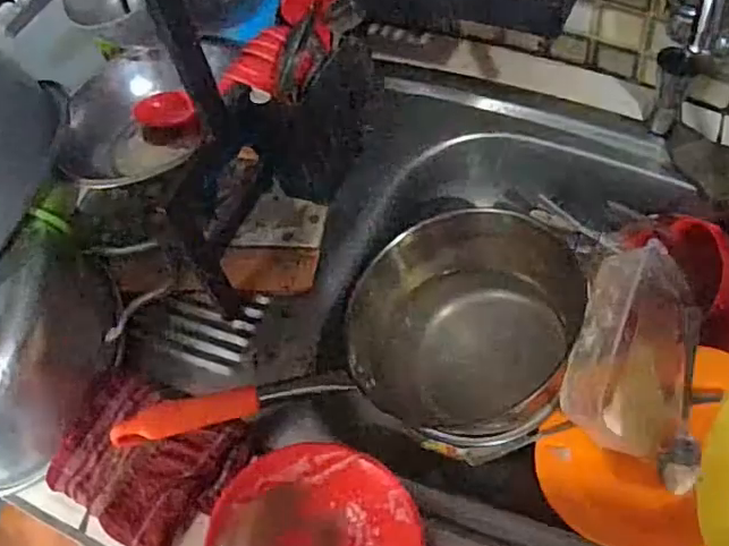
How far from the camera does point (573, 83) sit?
2.254 ft

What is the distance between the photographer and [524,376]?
0.640 meters

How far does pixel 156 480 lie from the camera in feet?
1.694

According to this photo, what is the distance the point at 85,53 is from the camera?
63.6 cm

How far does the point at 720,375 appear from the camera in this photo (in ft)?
1.758

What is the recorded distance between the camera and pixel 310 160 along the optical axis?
644 mm

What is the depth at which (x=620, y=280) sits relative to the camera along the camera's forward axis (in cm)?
54.5
